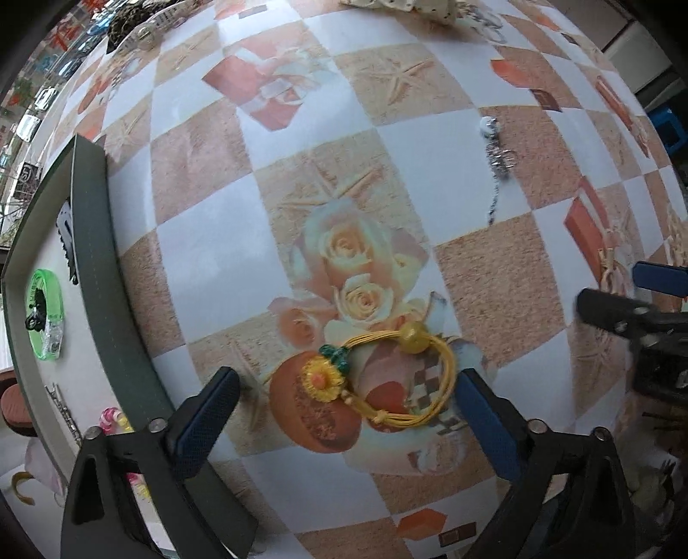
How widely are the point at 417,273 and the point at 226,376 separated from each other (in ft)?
0.31

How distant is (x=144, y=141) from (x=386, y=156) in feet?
0.53

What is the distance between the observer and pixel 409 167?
0.370 feet

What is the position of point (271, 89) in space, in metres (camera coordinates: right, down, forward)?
(-0.044, -0.118, 0.115)

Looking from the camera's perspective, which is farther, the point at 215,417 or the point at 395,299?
the point at 395,299

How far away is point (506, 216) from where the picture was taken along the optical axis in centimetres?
11.1

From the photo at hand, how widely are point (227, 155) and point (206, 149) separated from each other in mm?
16

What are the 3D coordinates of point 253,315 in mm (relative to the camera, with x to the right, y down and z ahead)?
(-42, 10, 114)

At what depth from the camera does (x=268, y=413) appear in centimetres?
11.4

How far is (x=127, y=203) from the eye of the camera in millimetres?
117

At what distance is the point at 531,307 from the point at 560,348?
0.113ft

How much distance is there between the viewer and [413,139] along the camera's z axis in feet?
0.37

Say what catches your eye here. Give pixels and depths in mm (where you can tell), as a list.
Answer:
- green ring (45, 314)
- tablecloth (207, 241): 115 mm
- tray (99, 267)

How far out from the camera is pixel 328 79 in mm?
114

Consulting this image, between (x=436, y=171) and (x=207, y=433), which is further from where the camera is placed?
(x=436, y=171)

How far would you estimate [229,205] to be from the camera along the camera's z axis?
0.377ft

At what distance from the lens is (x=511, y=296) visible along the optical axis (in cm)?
11.1
